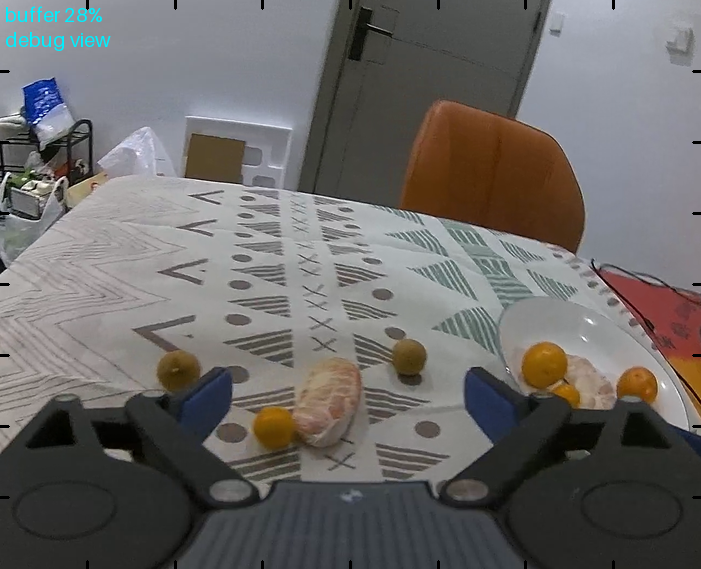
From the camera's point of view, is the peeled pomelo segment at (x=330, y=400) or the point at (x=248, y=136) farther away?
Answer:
the point at (x=248, y=136)
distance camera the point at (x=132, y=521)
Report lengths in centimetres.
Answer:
4.7cm
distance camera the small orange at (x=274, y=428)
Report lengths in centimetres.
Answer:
21.2cm
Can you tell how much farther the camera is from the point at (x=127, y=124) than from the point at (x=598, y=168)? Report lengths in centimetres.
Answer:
34.9cm
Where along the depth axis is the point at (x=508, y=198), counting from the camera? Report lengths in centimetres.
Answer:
85.5cm
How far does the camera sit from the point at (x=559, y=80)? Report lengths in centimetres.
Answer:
132.7cm
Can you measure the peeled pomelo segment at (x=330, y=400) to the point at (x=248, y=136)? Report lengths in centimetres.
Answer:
157.3cm
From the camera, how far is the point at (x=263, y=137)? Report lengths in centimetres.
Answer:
160.1cm
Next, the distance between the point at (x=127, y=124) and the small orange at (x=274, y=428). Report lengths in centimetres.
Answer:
177.7cm
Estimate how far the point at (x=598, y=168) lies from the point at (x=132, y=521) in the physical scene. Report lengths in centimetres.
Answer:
146.8cm
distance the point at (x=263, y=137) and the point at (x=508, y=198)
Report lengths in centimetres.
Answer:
112.7cm
